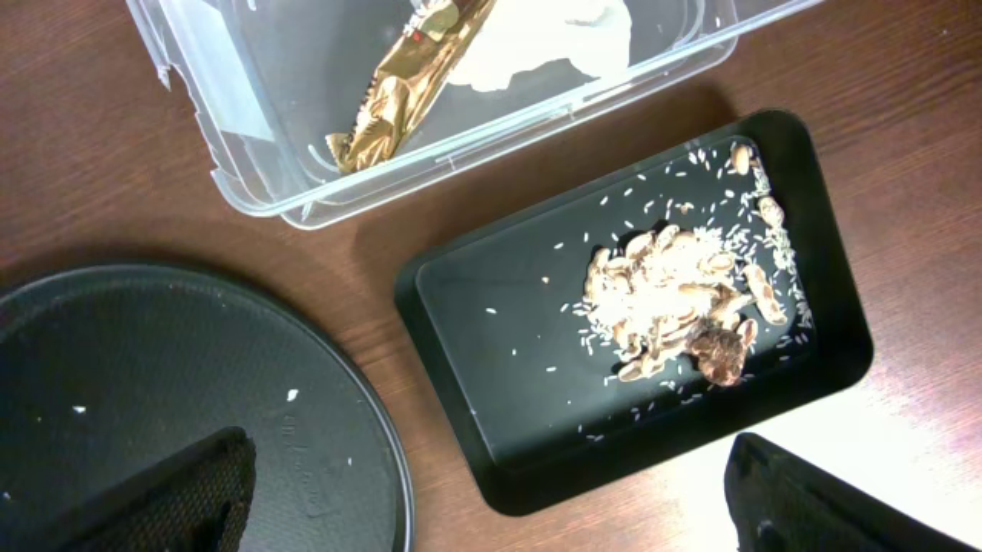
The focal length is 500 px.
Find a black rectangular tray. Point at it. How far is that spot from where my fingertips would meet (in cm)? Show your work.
Where the fingertips would meet: pixel (485, 456), depth ≈ 9.5 cm
Black rectangular tray: pixel (530, 413), depth ≈ 35.5 cm
Ahead = object depth - fingertip depth = 35.5 - 9.5 = 26.0 cm
Right of the fingertips ≈ 3.1 cm
Down from the fingertips ≈ 6.4 cm
Straight-line distance = √(ahead² + right² + down²) = √(26.0² + 3.1² + 6.4²) = 27.0 cm
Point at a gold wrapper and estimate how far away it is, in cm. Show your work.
Location: (427, 51)
Edge pixels: (382, 60), (435, 97)
Size in the image = √((435 - 382)² + (97 - 60)²) = 65 px
Actual size ≈ 3.7 cm
Distance from the camera = focal length · actual size / size in the image = 500 · 3.7 / 65 = 28.5 cm
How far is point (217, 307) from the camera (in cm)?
34.1
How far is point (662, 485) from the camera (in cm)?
36.4
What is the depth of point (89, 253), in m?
0.340
